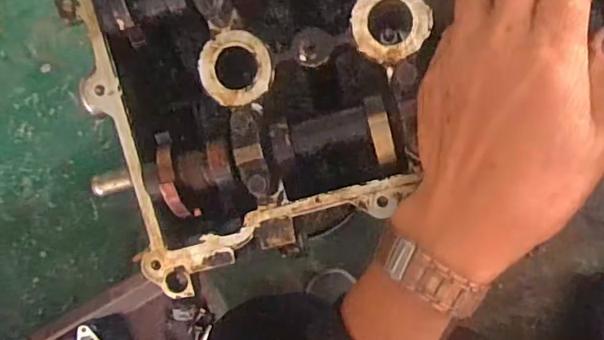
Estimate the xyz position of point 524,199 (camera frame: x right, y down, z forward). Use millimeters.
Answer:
(91, 12, 217)

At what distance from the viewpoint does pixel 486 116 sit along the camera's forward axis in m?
0.225

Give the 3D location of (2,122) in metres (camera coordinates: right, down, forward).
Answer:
(-0.485, -0.075, 0.897)

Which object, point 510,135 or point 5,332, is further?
point 5,332

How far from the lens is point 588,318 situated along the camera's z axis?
0.703 m

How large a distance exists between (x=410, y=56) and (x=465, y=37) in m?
0.051

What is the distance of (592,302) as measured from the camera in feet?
2.324

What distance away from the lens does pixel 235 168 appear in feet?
0.934

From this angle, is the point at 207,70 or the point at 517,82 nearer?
the point at 517,82

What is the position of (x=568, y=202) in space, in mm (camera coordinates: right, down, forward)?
(113, 14, 224)

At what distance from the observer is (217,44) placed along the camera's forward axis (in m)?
0.304

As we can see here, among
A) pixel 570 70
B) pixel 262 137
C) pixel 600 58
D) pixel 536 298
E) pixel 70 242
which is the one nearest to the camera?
pixel 570 70

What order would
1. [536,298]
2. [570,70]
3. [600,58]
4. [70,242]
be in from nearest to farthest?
[570,70] < [600,58] < [536,298] < [70,242]

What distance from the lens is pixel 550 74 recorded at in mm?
209

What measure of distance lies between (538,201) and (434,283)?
0.056m

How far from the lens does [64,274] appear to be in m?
0.856

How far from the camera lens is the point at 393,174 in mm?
294

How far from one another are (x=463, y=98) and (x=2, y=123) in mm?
869

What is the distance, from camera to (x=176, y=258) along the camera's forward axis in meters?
0.315

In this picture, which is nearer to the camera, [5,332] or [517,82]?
[517,82]

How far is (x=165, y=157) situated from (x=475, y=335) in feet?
1.986

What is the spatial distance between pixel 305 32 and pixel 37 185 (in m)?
0.726

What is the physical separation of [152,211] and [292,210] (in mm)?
81
